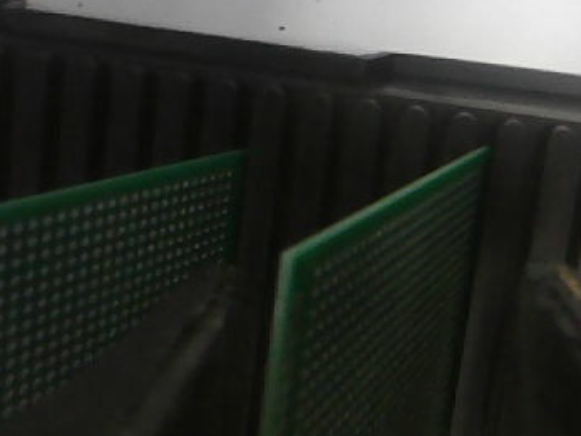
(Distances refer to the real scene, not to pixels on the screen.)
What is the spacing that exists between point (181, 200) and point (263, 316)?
0.033m

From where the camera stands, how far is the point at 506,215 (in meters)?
0.156

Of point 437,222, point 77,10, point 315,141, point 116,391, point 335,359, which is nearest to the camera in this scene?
point 116,391

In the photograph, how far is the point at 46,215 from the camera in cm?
12.5

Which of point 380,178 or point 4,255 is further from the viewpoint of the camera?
point 380,178

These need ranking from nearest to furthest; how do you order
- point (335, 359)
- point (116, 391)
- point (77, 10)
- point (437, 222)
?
1. point (116, 391)
2. point (335, 359)
3. point (437, 222)
4. point (77, 10)

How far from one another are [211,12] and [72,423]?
0.428 feet

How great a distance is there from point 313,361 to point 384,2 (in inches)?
4.31

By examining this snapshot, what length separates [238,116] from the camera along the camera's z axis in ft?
0.530

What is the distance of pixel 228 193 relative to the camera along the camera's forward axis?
162 millimetres

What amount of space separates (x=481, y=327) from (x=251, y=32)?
0.283 feet

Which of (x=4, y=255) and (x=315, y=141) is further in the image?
(x=315, y=141)

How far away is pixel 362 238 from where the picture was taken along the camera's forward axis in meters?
0.107

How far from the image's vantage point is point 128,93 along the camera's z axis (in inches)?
6.46

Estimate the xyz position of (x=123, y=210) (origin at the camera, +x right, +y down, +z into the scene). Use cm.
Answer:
(-2.7, -0.1, 13.8)

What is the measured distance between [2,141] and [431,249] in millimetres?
90

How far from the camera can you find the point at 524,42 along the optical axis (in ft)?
0.600

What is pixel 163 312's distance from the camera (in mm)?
110

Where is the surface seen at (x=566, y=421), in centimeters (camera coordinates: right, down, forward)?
(3.4, 2.5, 10.1)

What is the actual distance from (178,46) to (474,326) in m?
0.084

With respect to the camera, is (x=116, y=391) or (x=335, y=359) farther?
(x=335, y=359)

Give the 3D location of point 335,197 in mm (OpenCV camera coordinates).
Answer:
(9, -4, 161)

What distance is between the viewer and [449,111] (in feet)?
0.509
